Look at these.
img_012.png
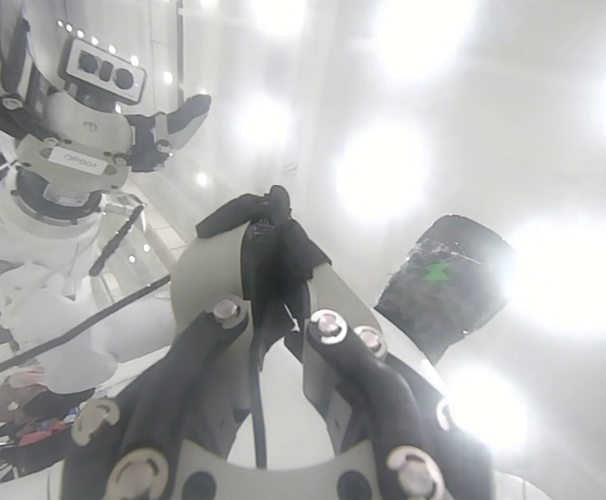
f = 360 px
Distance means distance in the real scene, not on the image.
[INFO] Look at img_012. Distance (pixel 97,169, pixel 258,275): 0.21 metres
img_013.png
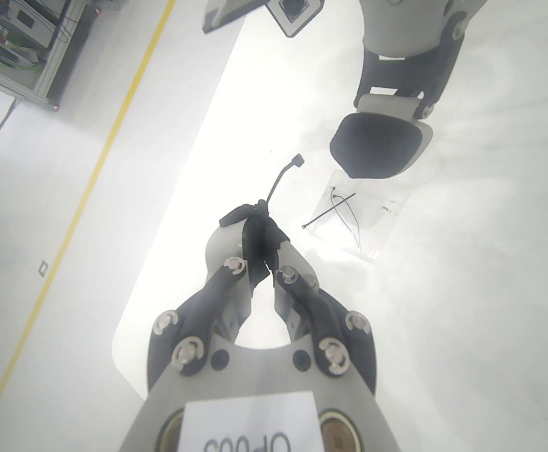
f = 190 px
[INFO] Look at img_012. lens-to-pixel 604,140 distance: 2.40 metres
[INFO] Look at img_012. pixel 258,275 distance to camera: 0.12 metres
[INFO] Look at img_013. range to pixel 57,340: 1.58 metres
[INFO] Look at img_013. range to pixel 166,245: 0.41 metres
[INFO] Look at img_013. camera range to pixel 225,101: 0.41 metres
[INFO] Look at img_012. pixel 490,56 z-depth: 2.78 metres
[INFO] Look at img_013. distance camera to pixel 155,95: 1.61 metres
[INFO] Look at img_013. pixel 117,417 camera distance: 1.24 metres
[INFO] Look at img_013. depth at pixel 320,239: 0.29 metres
